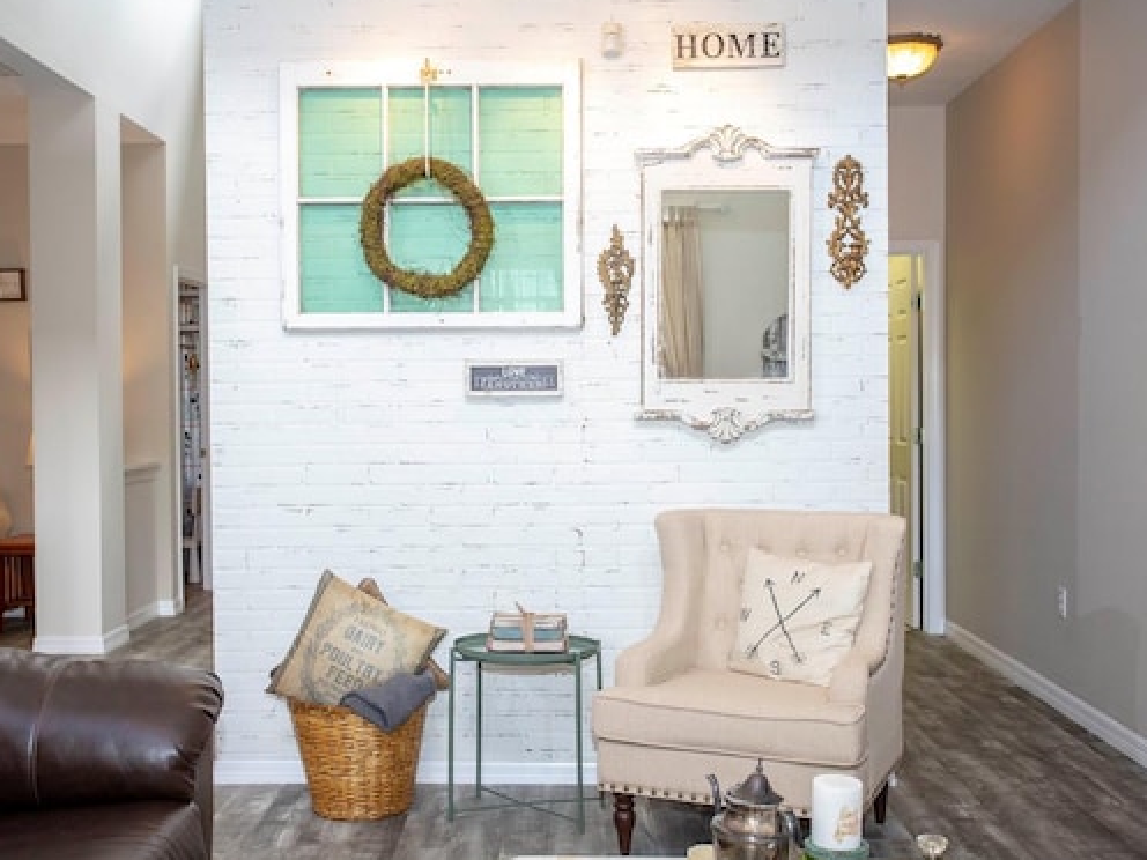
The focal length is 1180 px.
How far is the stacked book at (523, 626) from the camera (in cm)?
347.9
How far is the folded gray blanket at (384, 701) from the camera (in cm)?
341.0
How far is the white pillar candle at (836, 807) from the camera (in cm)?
190.6
